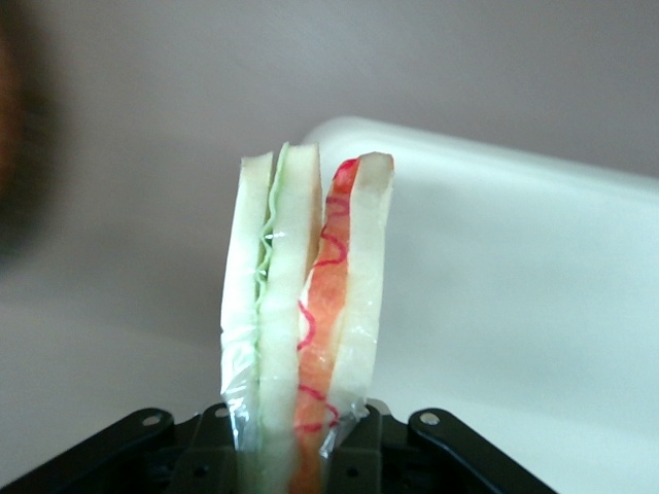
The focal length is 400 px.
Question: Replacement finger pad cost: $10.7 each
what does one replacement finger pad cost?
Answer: One replacement finger pad costs $10.7.

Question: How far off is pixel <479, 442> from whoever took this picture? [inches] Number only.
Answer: 4.0

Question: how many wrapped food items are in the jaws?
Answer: There is one wrapped item in the jaws.

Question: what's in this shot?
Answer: A black gripper is holding a plastic-wrapped sandwich with green and orange-red fillings, with a white tray behind it on a grey surface.

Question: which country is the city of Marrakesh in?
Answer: Morocco

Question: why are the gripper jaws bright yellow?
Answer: They're black, not yellow.

